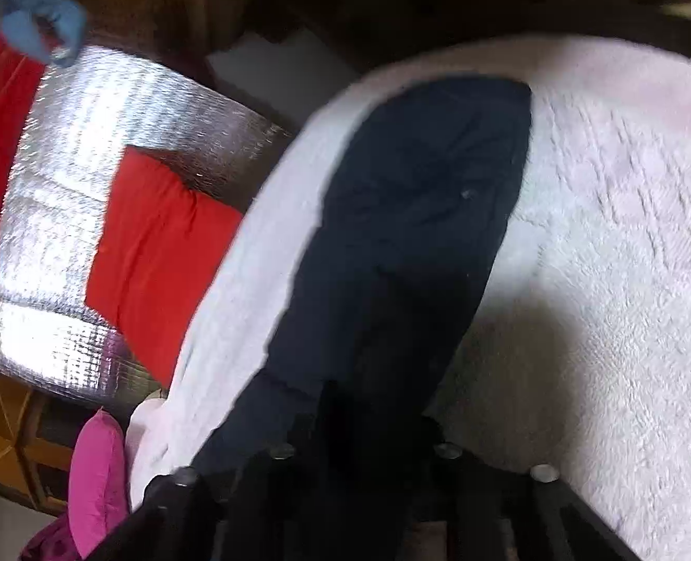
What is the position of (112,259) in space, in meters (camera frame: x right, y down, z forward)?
(-0.502, -0.055, 0.559)

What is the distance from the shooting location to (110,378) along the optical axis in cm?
73.8

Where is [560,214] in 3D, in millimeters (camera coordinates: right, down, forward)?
(77, -25, 95)

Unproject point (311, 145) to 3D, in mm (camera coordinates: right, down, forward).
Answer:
(-38, -150, 332)

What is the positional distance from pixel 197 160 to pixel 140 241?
208 mm

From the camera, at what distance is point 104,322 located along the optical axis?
0.67 metres

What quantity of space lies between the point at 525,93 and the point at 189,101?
64.3 cm

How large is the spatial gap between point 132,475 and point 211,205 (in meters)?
0.51

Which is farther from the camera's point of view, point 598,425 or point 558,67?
point 558,67

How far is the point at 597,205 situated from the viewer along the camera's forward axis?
0.275ft

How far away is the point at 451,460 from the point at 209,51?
75.0 centimetres

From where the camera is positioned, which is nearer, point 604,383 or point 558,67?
point 604,383

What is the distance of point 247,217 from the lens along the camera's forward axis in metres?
0.44

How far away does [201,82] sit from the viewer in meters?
0.52

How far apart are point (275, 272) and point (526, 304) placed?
0.21 m

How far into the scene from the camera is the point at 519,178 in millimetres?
121

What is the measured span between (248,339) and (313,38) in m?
0.67

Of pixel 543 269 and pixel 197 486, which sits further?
pixel 543 269

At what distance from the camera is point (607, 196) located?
0.266 ft

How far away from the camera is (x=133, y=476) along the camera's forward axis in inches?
15.66

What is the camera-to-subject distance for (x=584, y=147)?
0.302 ft

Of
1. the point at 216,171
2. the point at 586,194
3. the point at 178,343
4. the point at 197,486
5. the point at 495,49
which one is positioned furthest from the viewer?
the point at 216,171

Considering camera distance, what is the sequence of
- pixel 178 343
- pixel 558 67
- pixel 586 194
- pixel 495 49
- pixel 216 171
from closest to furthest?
pixel 586 194 < pixel 558 67 < pixel 495 49 < pixel 178 343 < pixel 216 171
